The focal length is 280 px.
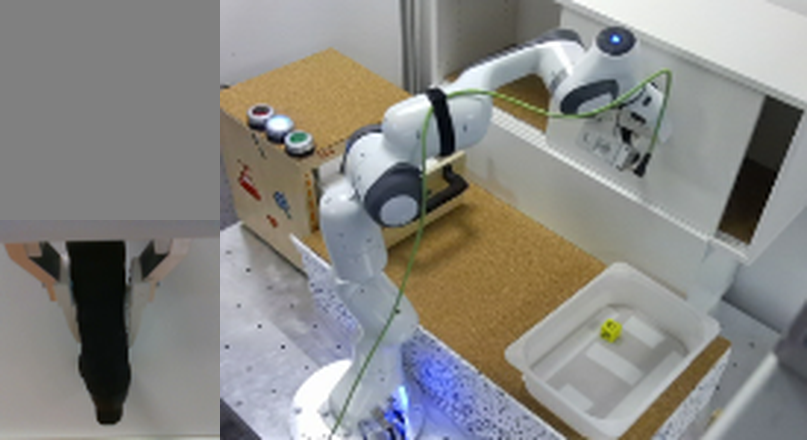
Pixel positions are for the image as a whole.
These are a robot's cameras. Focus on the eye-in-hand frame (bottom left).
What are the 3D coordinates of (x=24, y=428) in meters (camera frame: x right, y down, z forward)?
(-0.109, 0.122, 0.346)

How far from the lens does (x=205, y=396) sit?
1.067 feet

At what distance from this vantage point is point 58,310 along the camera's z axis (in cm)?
28.3

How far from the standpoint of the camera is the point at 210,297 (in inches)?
10.95

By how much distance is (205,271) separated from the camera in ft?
0.881

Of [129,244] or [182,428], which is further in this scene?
[182,428]

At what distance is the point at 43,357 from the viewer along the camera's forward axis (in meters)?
0.305

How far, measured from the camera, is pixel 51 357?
30.5 centimetres

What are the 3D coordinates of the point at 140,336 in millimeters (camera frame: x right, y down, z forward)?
(29, 7, 293)

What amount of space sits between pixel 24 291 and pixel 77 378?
0.369 ft

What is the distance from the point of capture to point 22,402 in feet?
1.082

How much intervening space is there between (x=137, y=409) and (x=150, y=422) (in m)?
0.027

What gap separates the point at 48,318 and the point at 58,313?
1.3cm

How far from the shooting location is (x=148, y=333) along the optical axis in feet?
0.958

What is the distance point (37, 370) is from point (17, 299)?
84 mm

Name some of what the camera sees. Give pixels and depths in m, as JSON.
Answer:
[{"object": "white panel", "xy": [40, 378], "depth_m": 0.316}]
